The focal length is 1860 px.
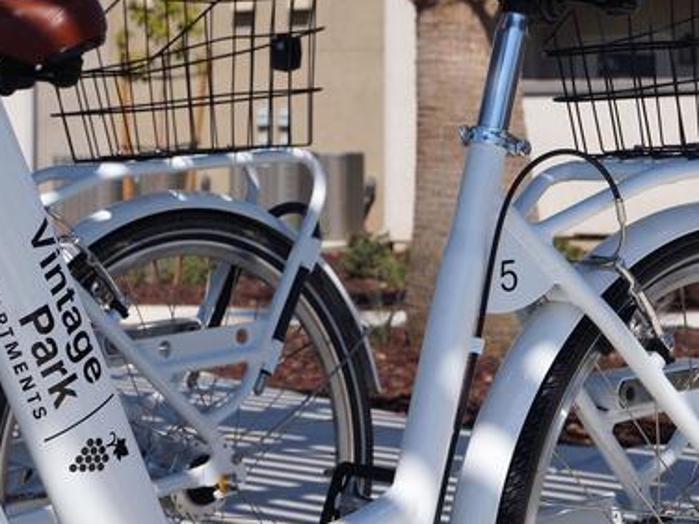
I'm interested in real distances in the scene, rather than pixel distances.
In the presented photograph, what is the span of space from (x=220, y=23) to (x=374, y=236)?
281 cm

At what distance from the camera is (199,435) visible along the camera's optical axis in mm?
3704

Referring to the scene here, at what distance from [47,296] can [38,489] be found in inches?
56.7

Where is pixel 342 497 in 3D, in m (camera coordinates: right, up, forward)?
(-0.01, -0.38, 3.04)

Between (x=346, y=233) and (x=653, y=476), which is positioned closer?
(x=653, y=476)

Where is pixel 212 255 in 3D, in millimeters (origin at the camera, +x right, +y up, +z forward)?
(-283, 13, 3853)

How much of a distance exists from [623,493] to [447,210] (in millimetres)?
4684

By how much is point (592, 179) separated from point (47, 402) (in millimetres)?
1111

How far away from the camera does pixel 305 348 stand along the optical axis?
448 centimetres

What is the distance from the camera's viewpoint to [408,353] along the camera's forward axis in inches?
315

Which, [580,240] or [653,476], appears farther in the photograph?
[580,240]

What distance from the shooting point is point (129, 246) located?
3.63 meters

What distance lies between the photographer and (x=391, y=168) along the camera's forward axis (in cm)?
1513

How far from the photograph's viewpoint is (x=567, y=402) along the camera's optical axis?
9.10 ft

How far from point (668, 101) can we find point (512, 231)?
462 inches

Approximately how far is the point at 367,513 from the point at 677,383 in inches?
25.0

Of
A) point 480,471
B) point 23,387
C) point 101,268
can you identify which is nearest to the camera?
point 23,387

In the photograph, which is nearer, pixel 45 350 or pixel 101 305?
pixel 45 350

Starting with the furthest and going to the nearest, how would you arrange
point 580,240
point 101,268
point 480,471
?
1. point 580,240
2. point 101,268
3. point 480,471

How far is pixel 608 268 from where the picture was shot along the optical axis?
2846 millimetres

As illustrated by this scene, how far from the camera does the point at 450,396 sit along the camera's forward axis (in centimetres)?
272

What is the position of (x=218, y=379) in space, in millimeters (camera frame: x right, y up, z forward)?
(-312, -281, 4442)

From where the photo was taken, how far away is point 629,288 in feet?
9.33
